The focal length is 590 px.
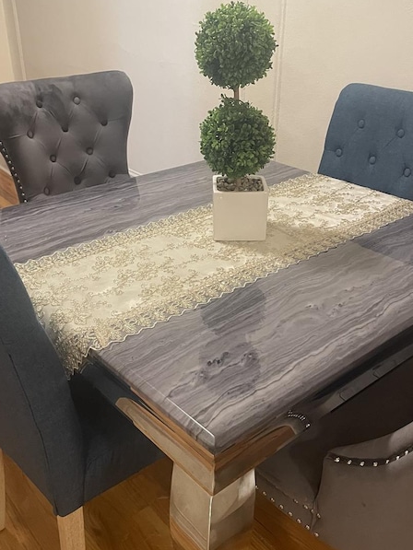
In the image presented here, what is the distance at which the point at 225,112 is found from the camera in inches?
51.3

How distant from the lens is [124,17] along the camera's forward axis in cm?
304

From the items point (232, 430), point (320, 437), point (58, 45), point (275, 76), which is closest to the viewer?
point (232, 430)

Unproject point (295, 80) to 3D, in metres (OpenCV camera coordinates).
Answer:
(0.35, -0.76, 2.31)

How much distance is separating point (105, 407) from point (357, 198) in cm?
92

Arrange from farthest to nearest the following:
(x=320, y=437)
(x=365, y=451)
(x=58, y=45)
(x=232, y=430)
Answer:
(x=58, y=45) > (x=320, y=437) > (x=365, y=451) > (x=232, y=430)

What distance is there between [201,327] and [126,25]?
96.5 inches

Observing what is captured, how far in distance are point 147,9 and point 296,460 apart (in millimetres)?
2453

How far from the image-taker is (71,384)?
1.34 meters

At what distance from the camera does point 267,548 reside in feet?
5.05

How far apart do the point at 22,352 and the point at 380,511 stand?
2.14 feet

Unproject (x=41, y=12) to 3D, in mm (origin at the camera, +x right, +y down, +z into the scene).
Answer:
(-999, -1588, 3624)

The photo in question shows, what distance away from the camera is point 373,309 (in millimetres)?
1122

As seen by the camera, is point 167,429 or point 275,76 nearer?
point 167,429

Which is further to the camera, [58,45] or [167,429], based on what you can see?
[58,45]

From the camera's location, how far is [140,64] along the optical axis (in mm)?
3063

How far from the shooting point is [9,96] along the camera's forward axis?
179 centimetres

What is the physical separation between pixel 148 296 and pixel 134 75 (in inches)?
90.0

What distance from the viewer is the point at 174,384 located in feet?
3.01

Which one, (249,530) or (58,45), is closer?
(249,530)

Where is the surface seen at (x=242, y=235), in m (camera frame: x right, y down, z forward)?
(0.09, -0.09, 1.39)

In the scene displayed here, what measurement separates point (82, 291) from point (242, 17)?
2.14ft

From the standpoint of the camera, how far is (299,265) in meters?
1.28
